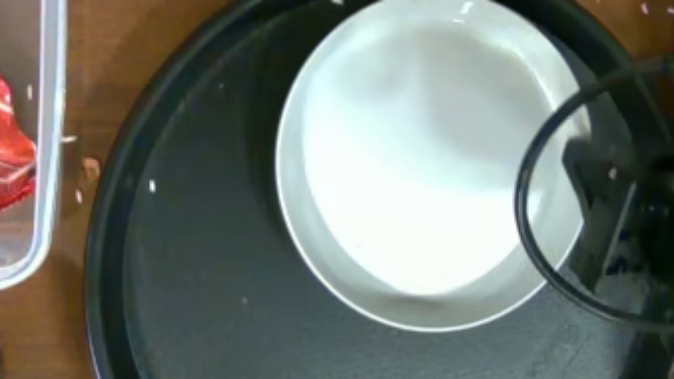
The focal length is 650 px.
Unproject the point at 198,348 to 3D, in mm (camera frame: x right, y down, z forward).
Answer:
(-73, 84, 349)

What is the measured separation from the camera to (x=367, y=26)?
13.78 inches

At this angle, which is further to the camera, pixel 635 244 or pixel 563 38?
pixel 563 38

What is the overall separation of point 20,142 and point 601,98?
32.6 cm

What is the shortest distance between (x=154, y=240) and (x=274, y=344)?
0.277ft

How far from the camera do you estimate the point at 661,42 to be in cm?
41.3

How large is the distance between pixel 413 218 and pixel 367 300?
5.4 centimetres

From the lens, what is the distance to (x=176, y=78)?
330 mm

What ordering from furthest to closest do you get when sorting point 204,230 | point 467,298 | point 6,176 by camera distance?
point 467,298
point 204,230
point 6,176

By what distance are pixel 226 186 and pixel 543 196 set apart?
0.623 feet

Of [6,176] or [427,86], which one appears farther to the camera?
[427,86]

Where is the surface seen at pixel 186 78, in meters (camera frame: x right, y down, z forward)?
(-0.074, -0.055, 0.336)

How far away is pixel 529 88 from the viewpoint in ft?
1.26

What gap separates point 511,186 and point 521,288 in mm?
62

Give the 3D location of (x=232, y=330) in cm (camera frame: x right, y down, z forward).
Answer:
(-5.5, 7.6, 35.3)

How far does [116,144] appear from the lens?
32.2cm

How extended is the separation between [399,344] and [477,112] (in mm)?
144

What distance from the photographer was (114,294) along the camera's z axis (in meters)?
0.33

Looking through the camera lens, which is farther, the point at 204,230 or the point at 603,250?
the point at 204,230

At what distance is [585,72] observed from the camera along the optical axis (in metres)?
0.40

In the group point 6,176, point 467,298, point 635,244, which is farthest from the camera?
point 467,298

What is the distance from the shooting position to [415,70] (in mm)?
369

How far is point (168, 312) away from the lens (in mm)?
346
